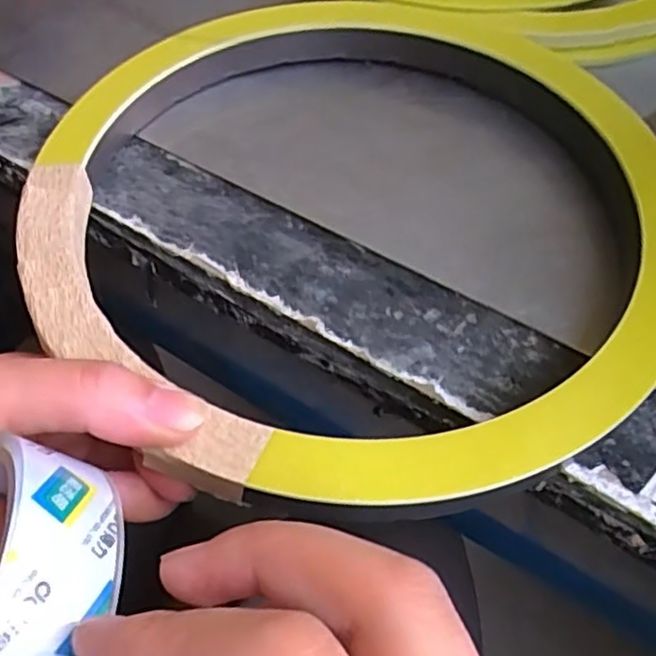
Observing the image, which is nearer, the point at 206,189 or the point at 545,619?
the point at 206,189

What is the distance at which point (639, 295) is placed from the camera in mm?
211

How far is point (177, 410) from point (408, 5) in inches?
9.20

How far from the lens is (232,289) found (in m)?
0.23

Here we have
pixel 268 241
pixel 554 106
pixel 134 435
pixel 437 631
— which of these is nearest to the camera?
pixel 437 631

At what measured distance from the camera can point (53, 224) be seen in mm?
219

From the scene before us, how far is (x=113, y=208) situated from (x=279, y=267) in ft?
0.23

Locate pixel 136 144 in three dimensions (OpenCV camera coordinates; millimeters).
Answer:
(-79, -75, 270)

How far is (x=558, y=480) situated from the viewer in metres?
0.20

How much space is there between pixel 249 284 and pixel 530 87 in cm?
15.2

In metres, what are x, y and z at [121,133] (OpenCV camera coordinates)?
(-0.083, -0.078, 0.265)

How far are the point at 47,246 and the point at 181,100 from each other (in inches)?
4.09

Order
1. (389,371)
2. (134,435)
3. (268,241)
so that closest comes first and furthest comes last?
(134,435), (389,371), (268,241)

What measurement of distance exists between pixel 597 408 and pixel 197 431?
11.0cm

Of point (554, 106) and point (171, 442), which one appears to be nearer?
point (171, 442)

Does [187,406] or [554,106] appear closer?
[187,406]

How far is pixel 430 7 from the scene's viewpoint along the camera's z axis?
313 mm

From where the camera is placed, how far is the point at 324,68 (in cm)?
30.6

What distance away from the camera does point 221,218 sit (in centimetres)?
24.8

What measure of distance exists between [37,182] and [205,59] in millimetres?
95

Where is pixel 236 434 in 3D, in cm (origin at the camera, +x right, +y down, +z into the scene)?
(-2.5, 2.9, 18.0)

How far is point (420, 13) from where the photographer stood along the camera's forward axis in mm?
309

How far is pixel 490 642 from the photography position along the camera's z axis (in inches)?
32.70
